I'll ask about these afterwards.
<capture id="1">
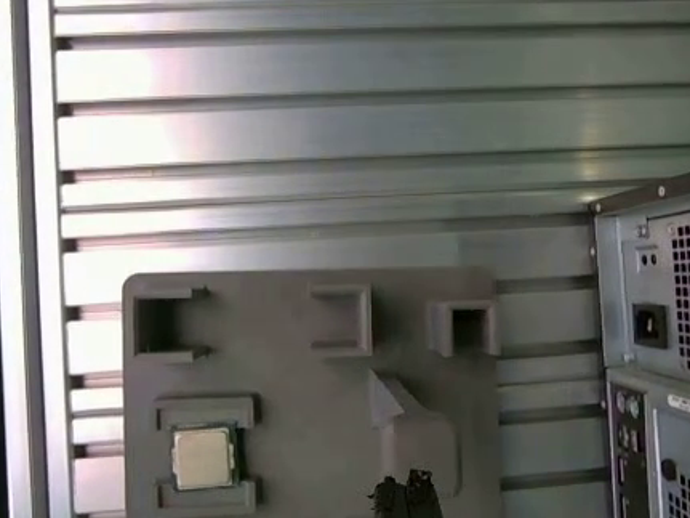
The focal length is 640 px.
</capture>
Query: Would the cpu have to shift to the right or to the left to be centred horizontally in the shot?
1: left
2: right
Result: 2
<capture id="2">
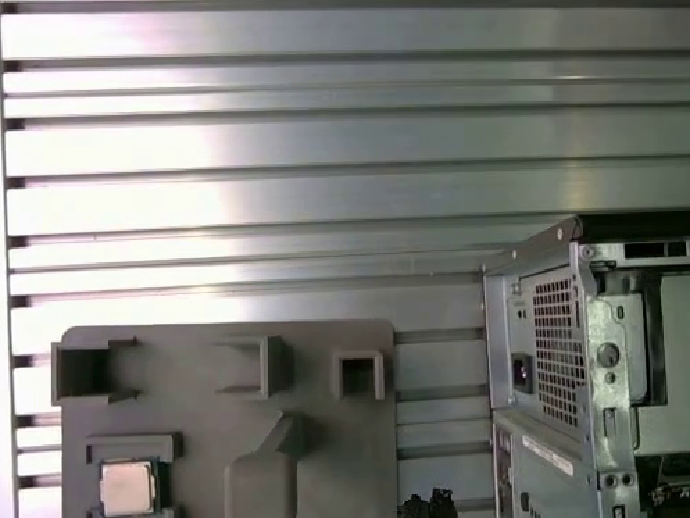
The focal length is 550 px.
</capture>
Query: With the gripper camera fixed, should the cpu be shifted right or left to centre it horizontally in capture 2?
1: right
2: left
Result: 1
